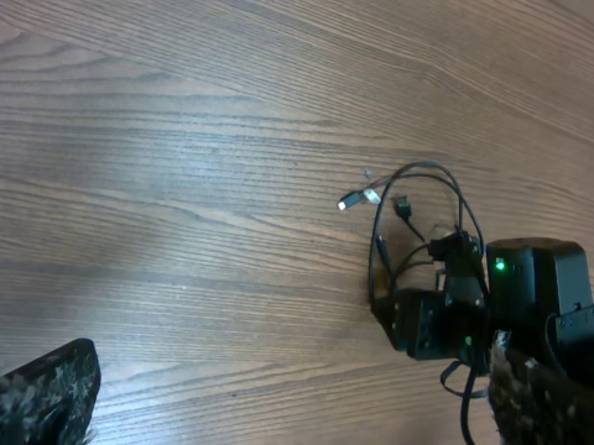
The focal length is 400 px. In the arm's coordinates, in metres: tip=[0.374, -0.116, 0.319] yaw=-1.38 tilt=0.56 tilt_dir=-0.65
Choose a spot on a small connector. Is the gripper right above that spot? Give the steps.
Small connector: pixel (353, 198)
Where the gripper would land: (157, 227)
Offset right in the image ≈ 0.219 m
Offset up in the image ≈ 0.027 m
Image right, in the arm's axes = (cos(yaw), sin(yaw)) = (cos(-1.38), sin(-1.38)) = (0.190, -0.982)
Image up, in the arm's axes = (-sin(yaw), cos(yaw)) = (0.982, 0.190)
Move = offset right * image right + offset up * image up = 0.219 * (0.190, -0.982) + 0.027 * (0.982, 0.190) = (0.068, -0.210) m
New position = tip + move = (0.374, -0.116) + (0.068, -0.210) = (0.442, -0.326) m
Distance to move = sqrt(0.068^2 + (-0.210)^2) = 0.221 m
Lined up (within 0.02 m)? 0.221 >= 0.02, so no
